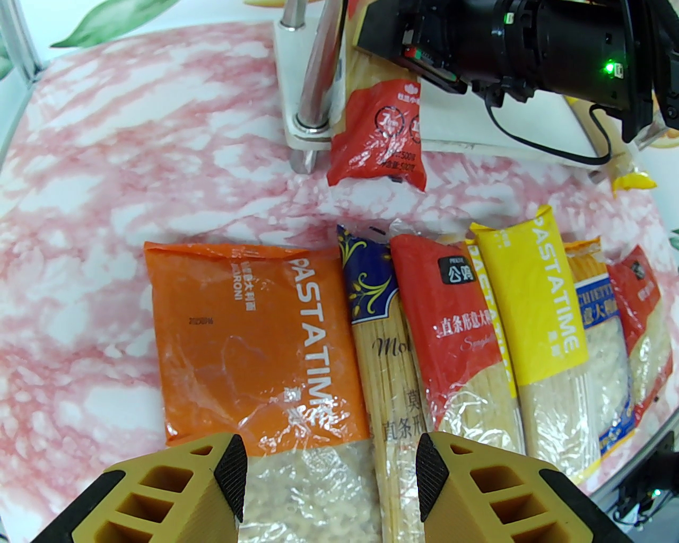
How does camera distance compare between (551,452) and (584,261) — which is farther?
(584,261)

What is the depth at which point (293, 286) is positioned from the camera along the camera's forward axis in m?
0.242

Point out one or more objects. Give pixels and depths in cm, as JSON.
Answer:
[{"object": "orange bag", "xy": [243, 339], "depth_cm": 22.1}, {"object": "yellow pack", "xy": [551, 318], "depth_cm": 26.2}, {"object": "dark blue pack", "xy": [381, 339], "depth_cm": 23.5}, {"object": "chrome shelf leg", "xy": [313, 80], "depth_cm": 22.0}, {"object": "red pack", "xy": [451, 329], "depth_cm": 22.9}, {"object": "blue bag", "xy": [600, 339], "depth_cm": 28.2}]

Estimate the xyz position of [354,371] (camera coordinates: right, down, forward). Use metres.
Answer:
(0.017, 0.066, 0.237)

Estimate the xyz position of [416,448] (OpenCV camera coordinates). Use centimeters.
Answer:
(5.9, 11.8, 21.6)

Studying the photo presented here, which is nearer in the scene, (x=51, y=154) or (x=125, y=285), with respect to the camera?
(x=125, y=285)

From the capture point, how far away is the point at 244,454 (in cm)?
9.3

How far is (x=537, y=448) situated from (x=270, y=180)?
13.64 inches

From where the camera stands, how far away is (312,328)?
235 millimetres

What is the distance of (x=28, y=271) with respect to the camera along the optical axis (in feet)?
0.807

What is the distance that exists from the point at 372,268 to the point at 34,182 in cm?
36.8

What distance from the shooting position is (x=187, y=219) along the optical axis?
29.3 cm

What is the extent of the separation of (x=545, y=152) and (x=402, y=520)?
374mm

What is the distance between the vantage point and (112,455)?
21.6 centimetres

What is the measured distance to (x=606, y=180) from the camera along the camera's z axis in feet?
1.452

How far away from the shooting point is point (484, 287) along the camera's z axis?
11.40 inches

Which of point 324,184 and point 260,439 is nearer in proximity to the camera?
point 260,439

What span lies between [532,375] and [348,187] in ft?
0.782
